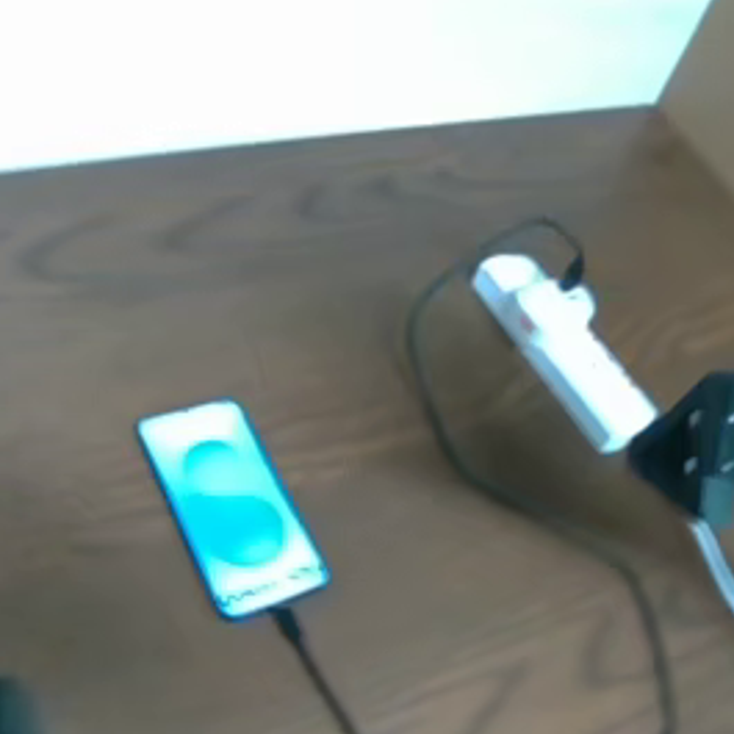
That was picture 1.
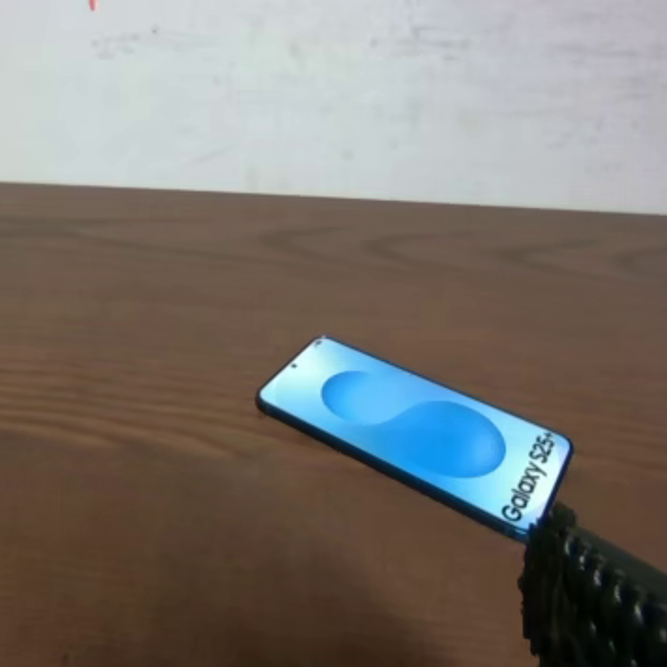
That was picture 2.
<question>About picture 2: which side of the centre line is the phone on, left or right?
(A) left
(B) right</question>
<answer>(B) right</answer>
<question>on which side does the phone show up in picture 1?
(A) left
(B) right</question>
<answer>(A) left</answer>
